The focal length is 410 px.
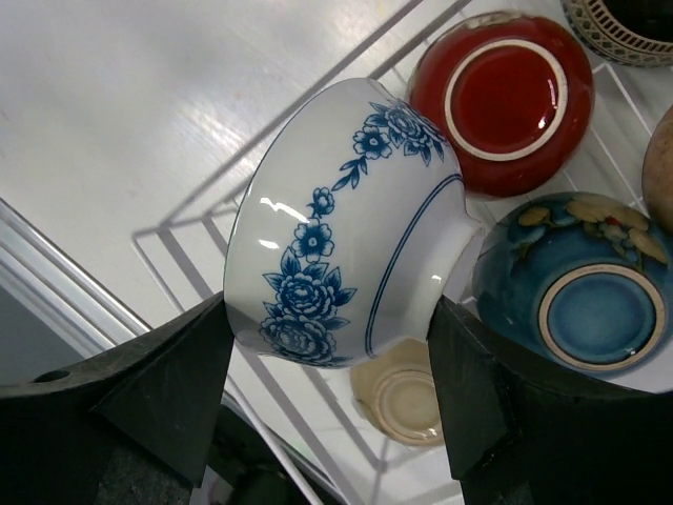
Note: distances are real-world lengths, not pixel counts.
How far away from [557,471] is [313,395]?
1.191 ft

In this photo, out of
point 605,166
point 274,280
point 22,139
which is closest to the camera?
point 274,280

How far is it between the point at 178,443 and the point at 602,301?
8.37 inches

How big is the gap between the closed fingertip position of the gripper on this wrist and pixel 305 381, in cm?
27.7

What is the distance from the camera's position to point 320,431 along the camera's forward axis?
1.350ft

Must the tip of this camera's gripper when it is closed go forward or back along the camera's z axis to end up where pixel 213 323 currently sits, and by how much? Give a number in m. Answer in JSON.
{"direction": "back", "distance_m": 0.025}

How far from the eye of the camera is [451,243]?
131 mm

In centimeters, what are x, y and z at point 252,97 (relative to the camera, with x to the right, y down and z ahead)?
(-7.8, -13.1, 35.1)

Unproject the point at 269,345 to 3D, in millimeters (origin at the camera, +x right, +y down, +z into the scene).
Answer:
(-25, 31, 137)

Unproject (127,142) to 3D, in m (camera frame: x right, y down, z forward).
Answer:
(-0.206, -0.103, 0.390)

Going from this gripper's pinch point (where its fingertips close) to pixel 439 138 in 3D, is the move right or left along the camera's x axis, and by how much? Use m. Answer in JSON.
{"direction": "right", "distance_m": 0.037}

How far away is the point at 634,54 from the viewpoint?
0.228 m

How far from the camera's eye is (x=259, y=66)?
34.4cm

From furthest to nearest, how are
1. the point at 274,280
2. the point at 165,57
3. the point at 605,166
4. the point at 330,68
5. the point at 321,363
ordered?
1. the point at 165,57
2. the point at 330,68
3. the point at 605,166
4. the point at 321,363
5. the point at 274,280

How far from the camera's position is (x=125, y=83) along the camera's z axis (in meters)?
0.377

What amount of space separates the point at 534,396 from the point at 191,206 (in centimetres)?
37.3

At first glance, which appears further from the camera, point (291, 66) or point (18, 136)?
point (18, 136)

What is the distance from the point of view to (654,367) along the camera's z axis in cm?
31.9

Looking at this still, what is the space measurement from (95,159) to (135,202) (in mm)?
58

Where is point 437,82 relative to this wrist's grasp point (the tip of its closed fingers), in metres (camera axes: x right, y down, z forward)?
(0.055, -0.108, 0.069)

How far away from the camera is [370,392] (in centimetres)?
27.7

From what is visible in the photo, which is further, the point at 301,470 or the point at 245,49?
the point at 301,470

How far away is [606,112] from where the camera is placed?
0.957ft

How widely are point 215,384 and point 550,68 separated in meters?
0.205

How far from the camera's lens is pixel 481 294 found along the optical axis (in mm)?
273

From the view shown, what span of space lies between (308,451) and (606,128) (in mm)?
390

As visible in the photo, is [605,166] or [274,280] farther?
[605,166]
